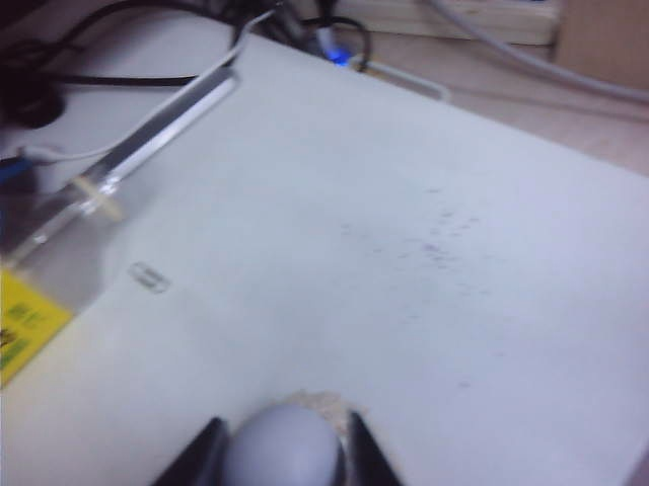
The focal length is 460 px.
Query: Pixel x=487, y=427 is less than 30 centimeters from camera, true? Reply YES or NO.
Result: YES
Query: In this picture, how far from the camera is pixel x=601, y=199? [cm]
Result: approximately 23.7 centimeters
Query: Which is the closer of the two, pixel x=347, y=352 or pixel x=241, y=61?
Result: pixel x=347, y=352
Query: So which is further, pixel x=576, y=89 or pixel x=150, y=248?
Result: pixel x=576, y=89
Query: Give the 3D distance separating pixel x=347, y=352 and pixel x=487, y=427. [cm]
Result: approximately 6.6 centimeters
Query: What depth does the camera see pixel x=557, y=378 at? [cm]
Result: approximately 19.4 centimeters
Query: What's the as-the-crow-flies distance from pixel x=557, y=378 to pixel x=150, y=248? [cm]
Result: approximately 21.6 centimeters
